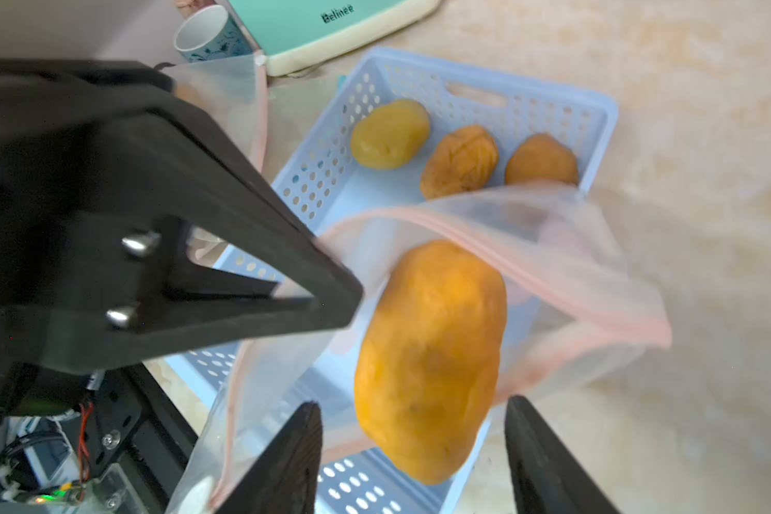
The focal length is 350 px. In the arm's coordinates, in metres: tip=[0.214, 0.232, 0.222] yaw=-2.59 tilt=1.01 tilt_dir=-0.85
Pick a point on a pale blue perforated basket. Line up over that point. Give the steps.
Pale blue perforated basket: at (372, 506)
Spot straight below the gripper: (435, 423)
Offset right in the image: about -0.068 m
Offset up in the image: about -0.040 m
Image right, in the arm's axes = (cos(yaw), sin(yaw)) = (cos(-2.59), sin(-2.59)) = (-0.852, -0.524)
Image up, in the arm's axes = (-sin(yaw), cos(yaw)) = (0.524, -0.852)
Move = offset right * image right + offset up * image up = -0.068 * (-0.852, -0.524) + (-0.040) * (0.524, -0.852) = (0.037, 0.070) m
New position = tip + move = (0.214, 0.232) + (0.037, 0.070) = (0.251, 0.302) m
Distance to move = sqrt(0.037^2 + 0.070^2) = 0.079 m
Lined up already (within 0.02 m)? 0.079 >= 0.02, so no
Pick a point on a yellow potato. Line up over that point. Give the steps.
Yellow potato: at (389, 136)
Spot straight below the gripper: (435, 423)
Offset right in the image: about -0.070 m
Offset up in the image: about 0.249 m
Image right, in the arm's axes = (cos(yaw), sin(yaw)) = (cos(-2.59), sin(-2.59)) = (-0.852, -0.524)
Image up, in the arm's axes = (-sin(yaw), cos(yaw)) = (0.524, -0.852)
Move = offset right * image right + offset up * image up = -0.070 * (-0.852, -0.524) + 0.249 * (0.524, -0.852) = (0.190, -0.175) m
New position = tip + move = (0.214, 0.232) + (0.190, -0.175) = (0.404, 0.057) m
Distance to move = sqrt(0.190^2 + (-0.175)^2) = 0.258 m
Lined up already (within 0.02 m)? 0.258 >= 0.02, so no
